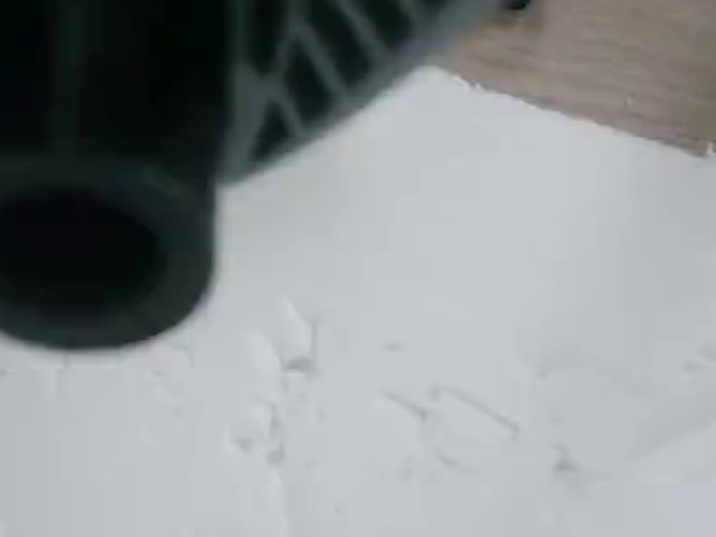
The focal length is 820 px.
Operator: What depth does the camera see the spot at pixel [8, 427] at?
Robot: 0.238 m
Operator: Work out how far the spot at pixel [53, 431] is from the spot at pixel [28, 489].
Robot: 0.022 m
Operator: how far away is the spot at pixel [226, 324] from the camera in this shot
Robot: 0.234 m
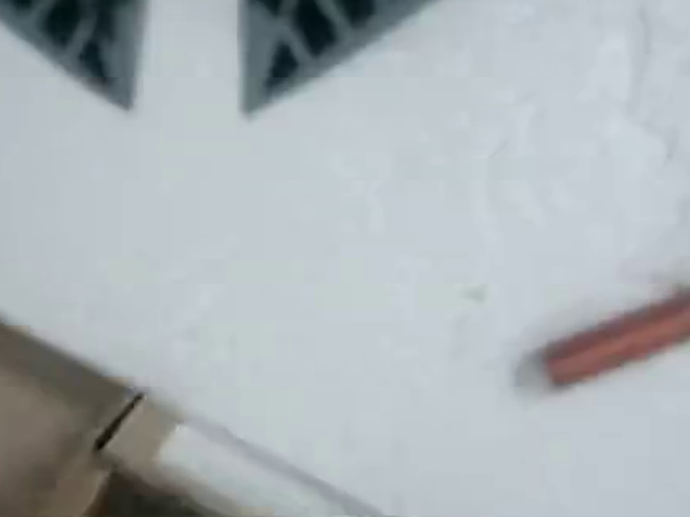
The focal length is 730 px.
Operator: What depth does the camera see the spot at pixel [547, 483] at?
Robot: 0.258 m
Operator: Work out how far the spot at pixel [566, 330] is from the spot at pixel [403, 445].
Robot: 0.070 m
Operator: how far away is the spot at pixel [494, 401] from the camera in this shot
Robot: 0.261 m
